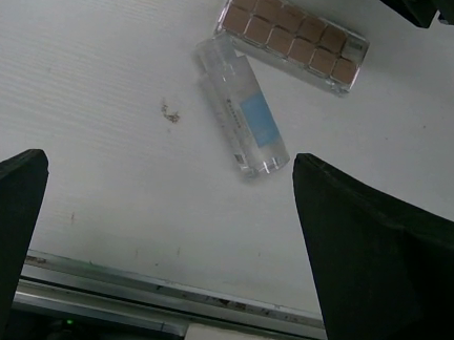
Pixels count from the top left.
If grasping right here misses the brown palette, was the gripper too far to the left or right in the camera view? Left
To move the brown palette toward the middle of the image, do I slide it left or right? Left
